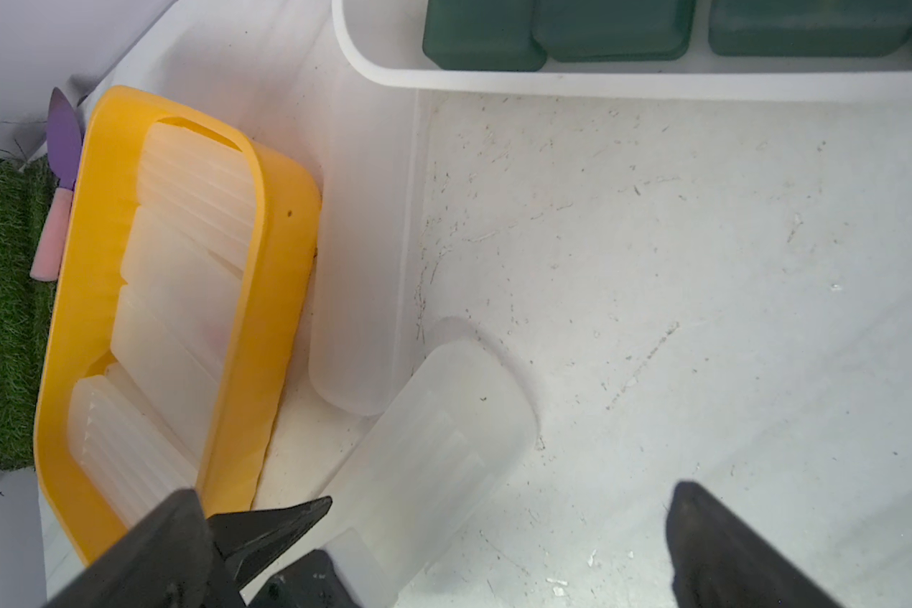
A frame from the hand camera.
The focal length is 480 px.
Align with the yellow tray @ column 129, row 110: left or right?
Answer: left
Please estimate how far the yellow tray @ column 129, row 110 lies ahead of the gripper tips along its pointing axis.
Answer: 351 mm
